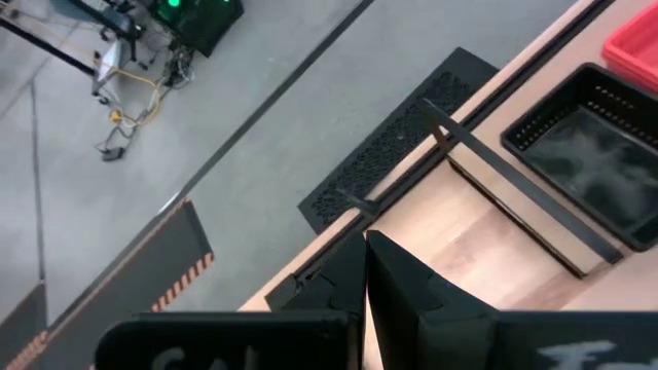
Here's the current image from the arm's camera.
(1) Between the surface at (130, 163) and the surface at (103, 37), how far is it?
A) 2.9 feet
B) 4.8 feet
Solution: B
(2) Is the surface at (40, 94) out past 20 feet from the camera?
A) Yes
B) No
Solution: B
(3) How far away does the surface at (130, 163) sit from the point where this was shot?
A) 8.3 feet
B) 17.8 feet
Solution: A
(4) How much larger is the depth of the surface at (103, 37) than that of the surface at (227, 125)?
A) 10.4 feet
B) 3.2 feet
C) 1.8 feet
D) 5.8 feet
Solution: B
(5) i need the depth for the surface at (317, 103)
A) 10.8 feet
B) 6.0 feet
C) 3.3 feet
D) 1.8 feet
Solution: B
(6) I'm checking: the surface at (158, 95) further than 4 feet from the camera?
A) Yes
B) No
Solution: A
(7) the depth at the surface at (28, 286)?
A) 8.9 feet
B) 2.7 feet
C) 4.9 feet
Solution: A
